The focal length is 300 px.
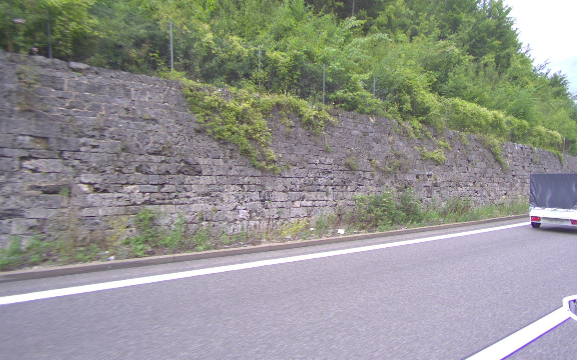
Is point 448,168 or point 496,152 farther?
point 496,152

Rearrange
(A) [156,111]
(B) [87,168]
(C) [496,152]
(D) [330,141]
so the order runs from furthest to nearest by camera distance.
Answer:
(C) [496,152]
(D) [330,141]
(A) [156,111]
(B) [87,168]

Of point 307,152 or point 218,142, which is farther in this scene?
point 307,152

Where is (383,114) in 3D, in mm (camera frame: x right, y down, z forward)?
(3549, -2491, 11376)

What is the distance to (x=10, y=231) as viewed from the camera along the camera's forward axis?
466 centimetres

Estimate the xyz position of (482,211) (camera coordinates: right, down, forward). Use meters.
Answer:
(8.19, 1.21, 12.60)

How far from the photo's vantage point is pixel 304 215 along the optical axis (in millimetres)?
8409

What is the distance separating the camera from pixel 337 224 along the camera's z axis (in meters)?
8.69

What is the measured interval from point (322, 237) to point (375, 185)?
12.1 ft

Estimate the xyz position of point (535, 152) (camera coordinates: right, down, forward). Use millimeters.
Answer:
(16516, -1907, 19929)

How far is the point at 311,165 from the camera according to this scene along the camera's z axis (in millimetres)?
8845

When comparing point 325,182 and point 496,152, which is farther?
point 496,152

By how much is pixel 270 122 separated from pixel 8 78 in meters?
5.56

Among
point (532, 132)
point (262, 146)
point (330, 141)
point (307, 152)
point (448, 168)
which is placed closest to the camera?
point (262, 146)

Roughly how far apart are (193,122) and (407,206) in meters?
7.29

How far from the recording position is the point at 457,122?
592 inches

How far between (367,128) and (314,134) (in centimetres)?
255

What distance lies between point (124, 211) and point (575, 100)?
53.8m

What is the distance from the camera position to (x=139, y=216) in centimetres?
614

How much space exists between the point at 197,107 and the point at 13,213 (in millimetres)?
4102

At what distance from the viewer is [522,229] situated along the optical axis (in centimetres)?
914

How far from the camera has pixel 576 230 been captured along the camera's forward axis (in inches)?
335

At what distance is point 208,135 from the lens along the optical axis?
7.43 meters
